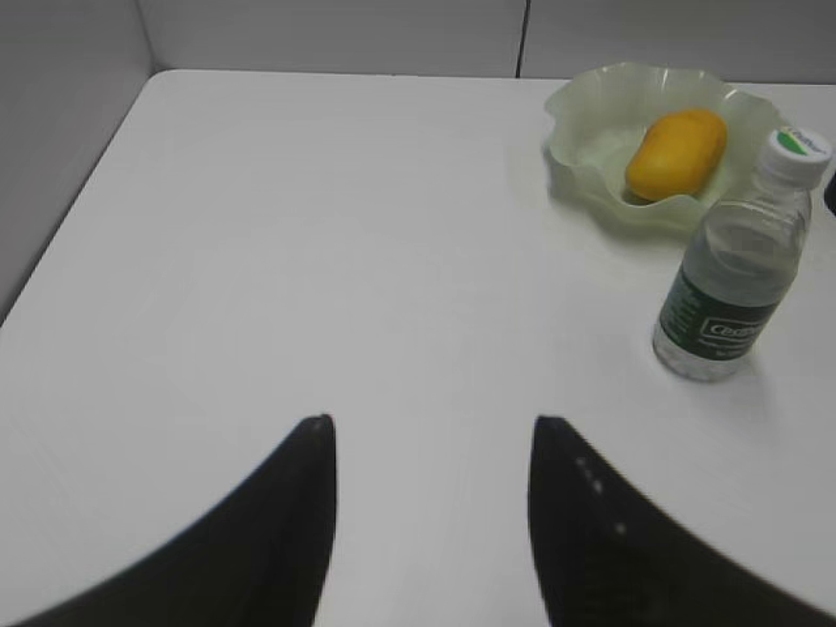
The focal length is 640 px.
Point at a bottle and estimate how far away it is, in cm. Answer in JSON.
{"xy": [732, 274], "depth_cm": 36.6}
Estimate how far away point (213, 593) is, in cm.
6.6
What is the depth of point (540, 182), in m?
0.58
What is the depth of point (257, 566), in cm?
7.2
